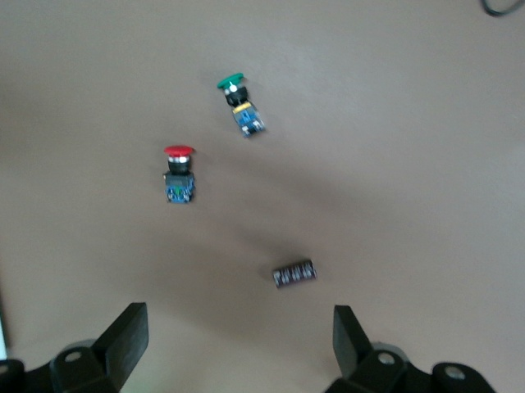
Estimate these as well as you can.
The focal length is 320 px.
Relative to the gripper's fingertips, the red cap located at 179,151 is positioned 10 centimeters left, 9 centimeters up and 28 centimeters forward.
